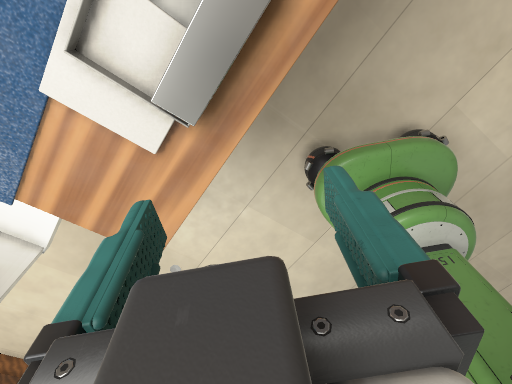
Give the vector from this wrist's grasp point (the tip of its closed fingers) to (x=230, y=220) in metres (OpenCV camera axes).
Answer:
(-0.121, 0.138, 1.251)

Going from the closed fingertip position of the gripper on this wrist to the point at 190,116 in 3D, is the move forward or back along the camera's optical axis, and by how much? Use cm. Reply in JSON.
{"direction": "forward", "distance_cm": 19.4}

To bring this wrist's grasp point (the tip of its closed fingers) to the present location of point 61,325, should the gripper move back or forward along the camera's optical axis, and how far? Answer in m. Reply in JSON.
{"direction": "back", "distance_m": 0.071}

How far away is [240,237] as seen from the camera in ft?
4.823

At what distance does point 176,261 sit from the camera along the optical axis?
1.528 metres

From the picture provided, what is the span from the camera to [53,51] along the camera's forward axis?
0.335 meters

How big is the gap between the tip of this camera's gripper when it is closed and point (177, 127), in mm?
286

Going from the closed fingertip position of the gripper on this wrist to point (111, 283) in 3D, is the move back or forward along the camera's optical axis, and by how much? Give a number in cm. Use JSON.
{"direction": "back", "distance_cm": 5.6}

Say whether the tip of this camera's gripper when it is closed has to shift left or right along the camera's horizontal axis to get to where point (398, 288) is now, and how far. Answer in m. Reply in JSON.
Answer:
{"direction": "right", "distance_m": 0.044}

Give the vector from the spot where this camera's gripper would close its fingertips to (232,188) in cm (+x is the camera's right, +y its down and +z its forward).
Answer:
(-10.3, -2.3, 115.6)

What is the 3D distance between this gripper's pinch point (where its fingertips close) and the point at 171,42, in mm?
277

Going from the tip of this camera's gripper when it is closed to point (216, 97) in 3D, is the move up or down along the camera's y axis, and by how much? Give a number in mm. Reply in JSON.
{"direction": "up", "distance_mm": 138}

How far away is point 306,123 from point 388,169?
1.235ft

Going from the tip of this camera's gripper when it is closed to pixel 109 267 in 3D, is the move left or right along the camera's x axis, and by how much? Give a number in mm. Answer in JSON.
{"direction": "left", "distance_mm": 49}

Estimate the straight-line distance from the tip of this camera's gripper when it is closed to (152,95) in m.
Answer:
0.280

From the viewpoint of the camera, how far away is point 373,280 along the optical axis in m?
0.101

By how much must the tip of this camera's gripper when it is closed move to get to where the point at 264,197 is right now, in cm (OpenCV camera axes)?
(5.0, 2.0, 119.3)

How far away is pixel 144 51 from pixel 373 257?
0.361 metres

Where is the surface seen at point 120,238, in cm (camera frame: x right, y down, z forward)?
(-6.0, 2.1, 12.3)

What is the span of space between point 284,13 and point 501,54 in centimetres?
122.6
